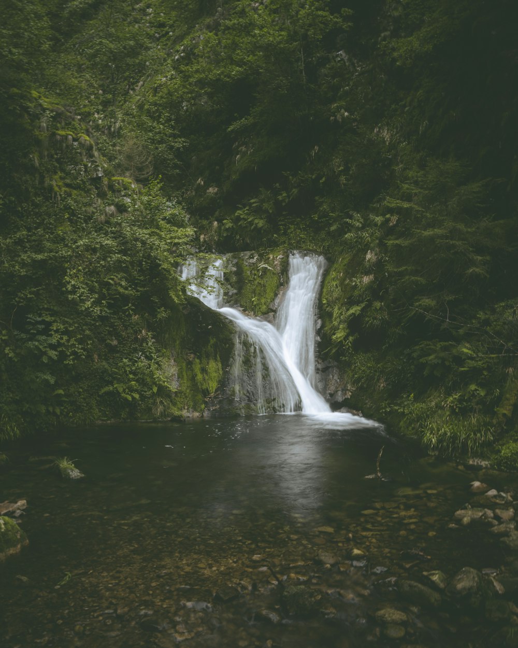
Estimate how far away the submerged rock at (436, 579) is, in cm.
410.9
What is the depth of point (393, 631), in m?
3.52
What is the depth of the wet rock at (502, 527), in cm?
505.9
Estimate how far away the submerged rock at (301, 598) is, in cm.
388.9
